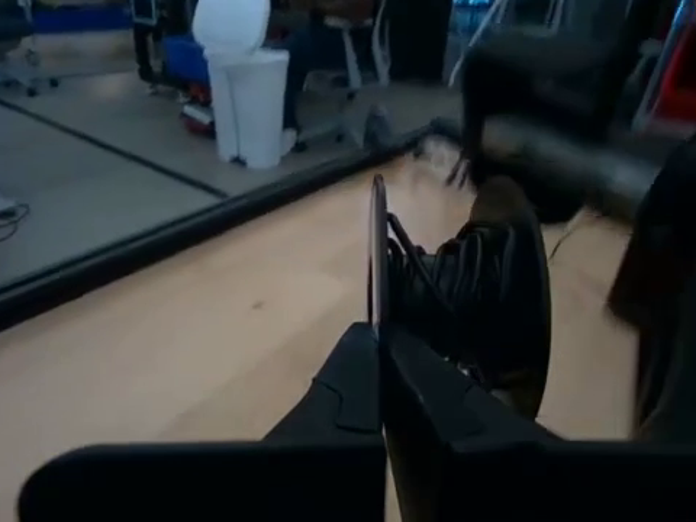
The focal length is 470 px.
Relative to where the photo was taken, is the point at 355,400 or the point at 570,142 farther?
the point at 570,142

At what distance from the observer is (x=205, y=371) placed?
9.85 inches

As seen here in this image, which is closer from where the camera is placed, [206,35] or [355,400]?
[355,400]

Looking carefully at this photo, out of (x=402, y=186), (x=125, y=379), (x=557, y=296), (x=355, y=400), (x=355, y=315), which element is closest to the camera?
(x=355, y=400)

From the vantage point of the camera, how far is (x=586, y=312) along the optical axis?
31.8 centimetres

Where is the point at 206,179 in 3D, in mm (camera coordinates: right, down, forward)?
(-749, -433, 2473)

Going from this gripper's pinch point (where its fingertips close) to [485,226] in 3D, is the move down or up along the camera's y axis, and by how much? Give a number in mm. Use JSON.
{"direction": "up", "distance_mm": 30}

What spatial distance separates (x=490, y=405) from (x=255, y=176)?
8.461 feet

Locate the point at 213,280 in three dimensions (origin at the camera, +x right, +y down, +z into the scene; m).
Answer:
(-0.093, 0.014, 0.322)

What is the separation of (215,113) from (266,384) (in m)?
2.64

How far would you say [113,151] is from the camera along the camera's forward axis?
8.917ft

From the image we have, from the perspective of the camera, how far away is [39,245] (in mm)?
1776

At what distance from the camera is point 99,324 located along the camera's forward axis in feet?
0.91

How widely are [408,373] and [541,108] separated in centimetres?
9.4

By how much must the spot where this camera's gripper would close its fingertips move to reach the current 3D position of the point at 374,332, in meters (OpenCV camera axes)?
(-0.003, -0.005, -0.011)

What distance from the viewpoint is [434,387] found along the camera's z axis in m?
0.07

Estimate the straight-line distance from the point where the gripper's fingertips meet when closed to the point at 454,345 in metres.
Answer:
0.03

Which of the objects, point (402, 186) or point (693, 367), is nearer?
point (693, 367)

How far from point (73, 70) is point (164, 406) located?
511.4 centimetres

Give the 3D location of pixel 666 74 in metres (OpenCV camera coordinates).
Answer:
(1.001, -0.586, 1.481)

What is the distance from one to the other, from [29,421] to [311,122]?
122.29 inches

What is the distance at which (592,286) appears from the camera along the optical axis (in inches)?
13.67

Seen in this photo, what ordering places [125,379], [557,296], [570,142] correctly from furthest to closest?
1. [557,296]
2. [125,379]
3. [570,142]

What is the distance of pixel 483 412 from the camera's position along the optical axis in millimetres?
66

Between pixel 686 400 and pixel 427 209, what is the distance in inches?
14.02

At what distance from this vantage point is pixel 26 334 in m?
0.26

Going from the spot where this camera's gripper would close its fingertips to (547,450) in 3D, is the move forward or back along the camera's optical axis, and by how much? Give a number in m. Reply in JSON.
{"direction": "back", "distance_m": 0.070}
